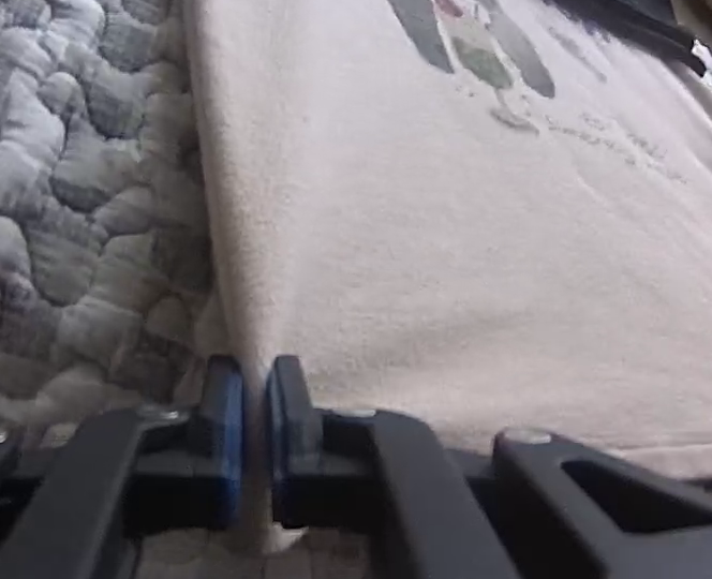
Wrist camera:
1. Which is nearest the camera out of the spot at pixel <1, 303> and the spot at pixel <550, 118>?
spot at pixel <1, 303>
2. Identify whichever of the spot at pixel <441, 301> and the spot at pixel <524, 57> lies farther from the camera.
spot at pixel <524, 57>
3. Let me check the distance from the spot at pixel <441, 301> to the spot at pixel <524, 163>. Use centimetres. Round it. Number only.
10
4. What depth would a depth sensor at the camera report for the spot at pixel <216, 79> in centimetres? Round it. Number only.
22
